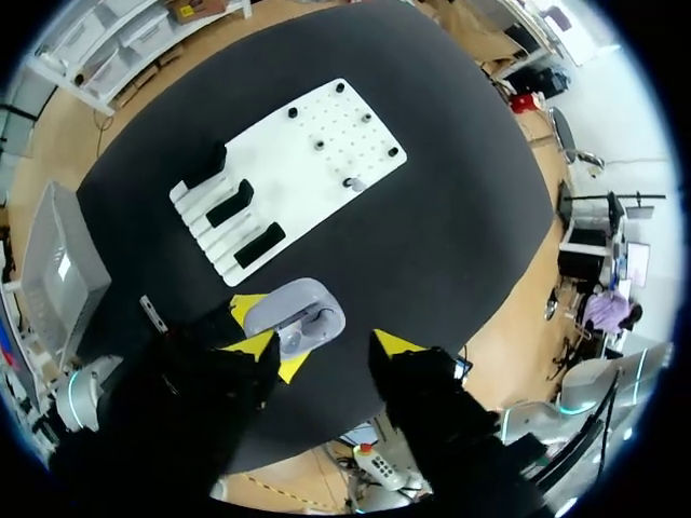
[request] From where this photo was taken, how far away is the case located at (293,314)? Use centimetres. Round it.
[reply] 11
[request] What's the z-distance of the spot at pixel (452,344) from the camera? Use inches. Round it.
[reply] 13
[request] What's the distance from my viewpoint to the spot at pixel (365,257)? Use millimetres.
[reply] 300
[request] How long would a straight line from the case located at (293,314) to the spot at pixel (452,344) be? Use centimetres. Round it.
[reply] 36
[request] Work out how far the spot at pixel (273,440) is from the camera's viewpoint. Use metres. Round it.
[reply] 0.30
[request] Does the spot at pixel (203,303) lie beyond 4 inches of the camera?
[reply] yes
